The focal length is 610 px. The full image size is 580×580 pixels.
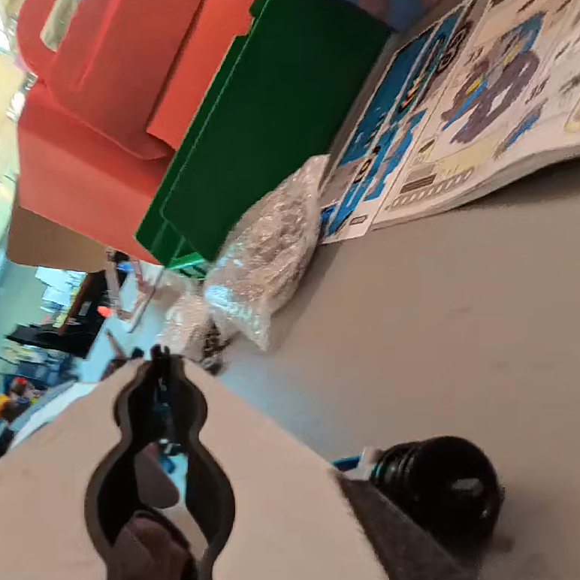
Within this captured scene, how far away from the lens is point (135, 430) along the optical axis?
0.12 metres

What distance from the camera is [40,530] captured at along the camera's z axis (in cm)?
7.4

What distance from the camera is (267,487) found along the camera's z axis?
90 mm

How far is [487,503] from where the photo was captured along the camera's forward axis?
0.593ft

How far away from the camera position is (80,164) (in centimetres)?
73.7

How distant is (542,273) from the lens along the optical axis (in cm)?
23.5

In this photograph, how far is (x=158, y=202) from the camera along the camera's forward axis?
0.71 m
